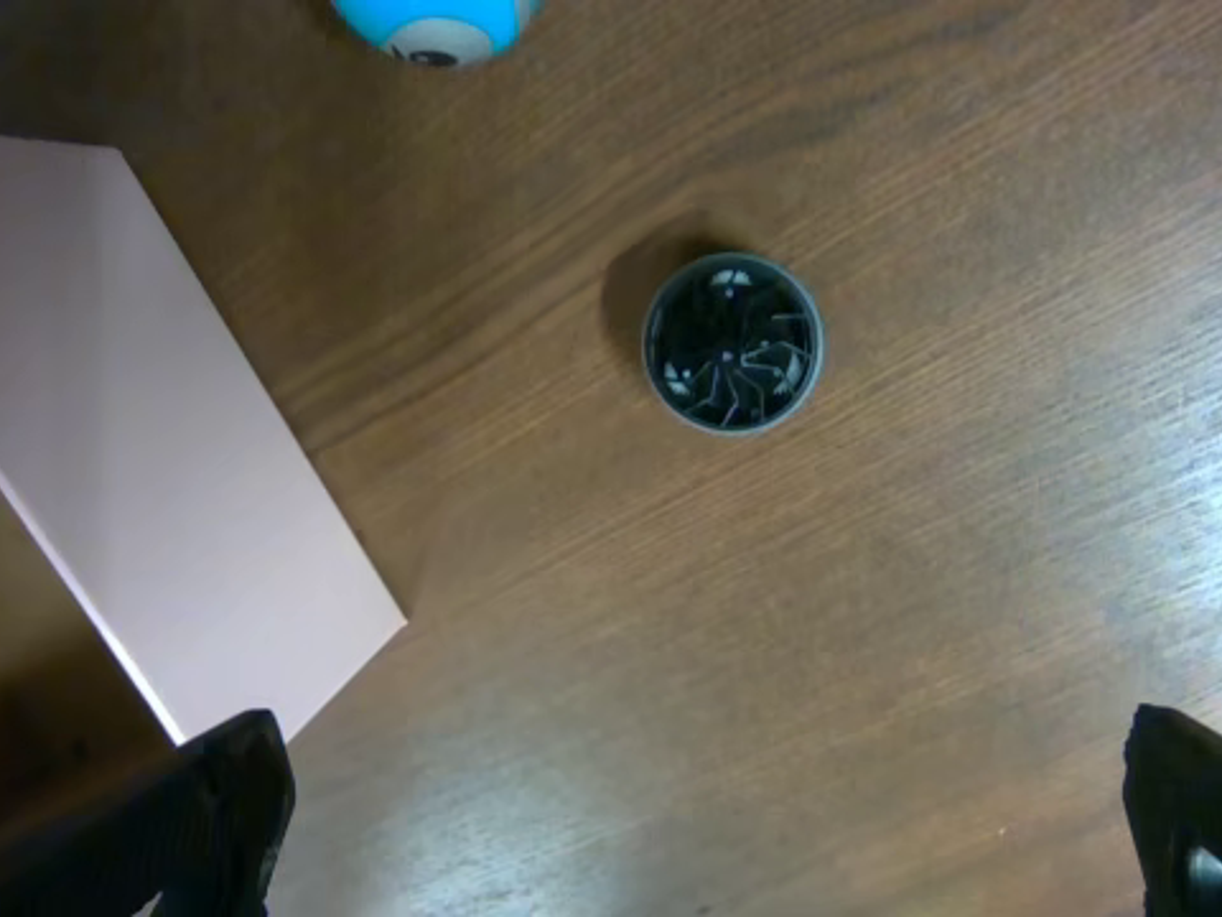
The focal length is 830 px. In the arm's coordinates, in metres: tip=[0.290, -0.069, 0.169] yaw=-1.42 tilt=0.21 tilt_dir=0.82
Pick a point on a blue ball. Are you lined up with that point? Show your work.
Blue ball: pixel (428, 36)
Going straight down, the gripper lands at: (756, 436)
Gap right in the picture: about -0.083 m
Gap up in the picture: about 0.105 m
Picture right, in the arm's axes = (cos(yaw), sin(yaw)) = (cos(-1.42), sin(-1.42)) = (0.150, -0.989)
Picture up, in the arm's axes = (-sin(yaw), cos(yaw)) = (0.989, 0.150)
Move = gap right * picture right + gap up * picture up = -0.083 * (0.150, -0.989) + 0.105 * (0.989, 0.150) = (0.091, 0.098) m
Goal = tip + move = (0.290, -0.069) + (0.091, 0.098) = (0.381, 0.029) m
Distance to move = sqrt(0.091^2 + 0.098^2) = 0.134 m
Lined up (within 0.02 m)? 0.134 >= 0.02, so no
